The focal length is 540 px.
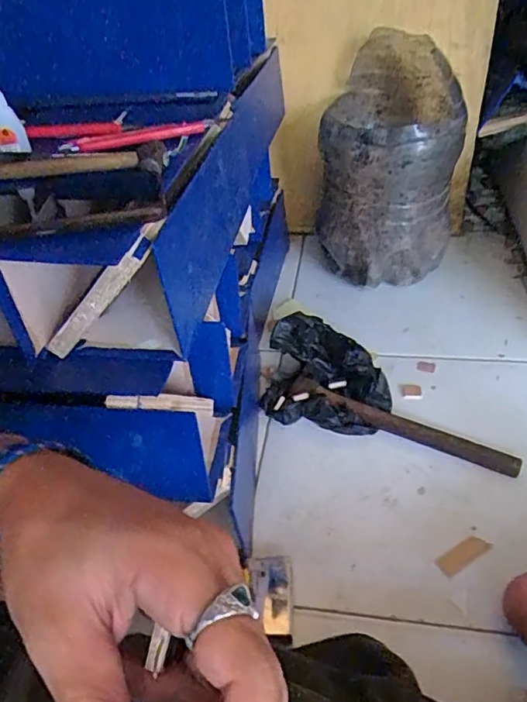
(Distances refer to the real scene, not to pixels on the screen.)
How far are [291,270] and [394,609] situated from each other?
62.4cm

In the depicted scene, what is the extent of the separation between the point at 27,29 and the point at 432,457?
0.679 meters

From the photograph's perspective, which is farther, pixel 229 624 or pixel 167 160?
pixel 167 160

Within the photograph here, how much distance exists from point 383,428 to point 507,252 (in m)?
0.486

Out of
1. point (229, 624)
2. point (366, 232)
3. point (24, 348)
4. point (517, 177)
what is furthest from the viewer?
point (517, 177)

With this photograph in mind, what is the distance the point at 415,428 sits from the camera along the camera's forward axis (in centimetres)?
69.3

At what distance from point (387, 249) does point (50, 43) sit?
52.8 cm

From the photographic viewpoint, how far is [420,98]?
88.7 cm

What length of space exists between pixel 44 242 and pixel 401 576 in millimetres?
465

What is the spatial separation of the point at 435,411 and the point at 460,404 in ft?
0.116

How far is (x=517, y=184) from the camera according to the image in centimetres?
99.3

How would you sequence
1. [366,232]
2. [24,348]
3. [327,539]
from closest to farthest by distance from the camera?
[24,348]
[327,539]
[366,232]

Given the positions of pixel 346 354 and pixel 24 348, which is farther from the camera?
pixel 346 354

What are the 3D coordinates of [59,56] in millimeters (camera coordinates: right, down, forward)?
(-231, -333, 614)

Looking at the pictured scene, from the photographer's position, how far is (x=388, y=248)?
0.848 metres

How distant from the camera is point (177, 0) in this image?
0.567m

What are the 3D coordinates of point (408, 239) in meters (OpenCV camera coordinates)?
(0.223, -0.172, 0.839)

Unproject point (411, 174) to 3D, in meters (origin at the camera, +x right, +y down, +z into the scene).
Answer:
(0.208, -0.248, 0.766)

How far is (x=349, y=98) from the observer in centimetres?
91.0

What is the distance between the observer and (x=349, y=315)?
89.8cm

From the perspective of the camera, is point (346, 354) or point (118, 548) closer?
point (118, 548)

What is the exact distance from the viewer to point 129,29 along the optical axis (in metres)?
0.593

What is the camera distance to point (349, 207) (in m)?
0.831
